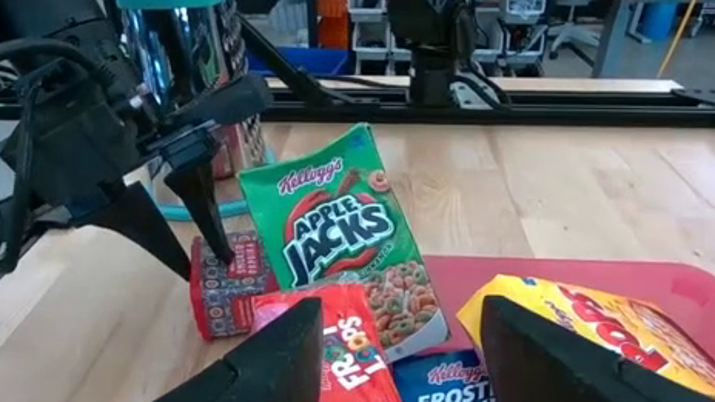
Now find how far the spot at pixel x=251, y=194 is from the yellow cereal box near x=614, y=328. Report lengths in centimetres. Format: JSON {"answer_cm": 18.9}
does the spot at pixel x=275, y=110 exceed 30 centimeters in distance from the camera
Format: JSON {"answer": true}
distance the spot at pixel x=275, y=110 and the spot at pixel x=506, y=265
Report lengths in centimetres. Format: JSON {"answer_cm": 41.7}
